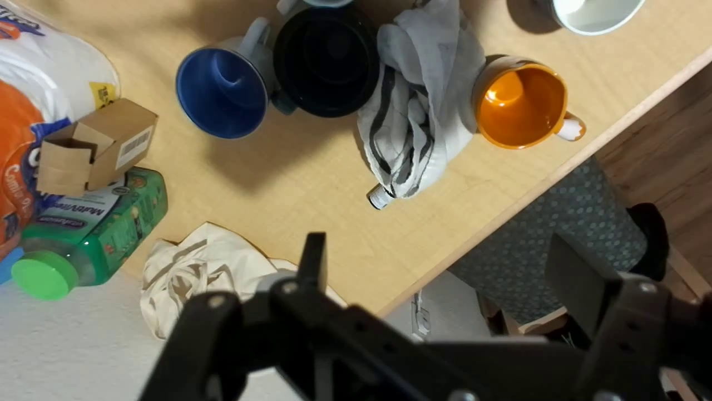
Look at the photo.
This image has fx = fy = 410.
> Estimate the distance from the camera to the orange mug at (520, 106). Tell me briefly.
Maybe 470 mm.
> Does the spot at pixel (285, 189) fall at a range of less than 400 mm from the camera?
no
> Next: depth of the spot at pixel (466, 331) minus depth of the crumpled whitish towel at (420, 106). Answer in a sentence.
The spot at pixel (466, 331) is farther by 883 mm.
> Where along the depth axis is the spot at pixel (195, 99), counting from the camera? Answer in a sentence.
That's 448 mm.
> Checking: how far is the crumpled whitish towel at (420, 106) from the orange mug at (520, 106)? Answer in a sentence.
It comes to 131 mm.
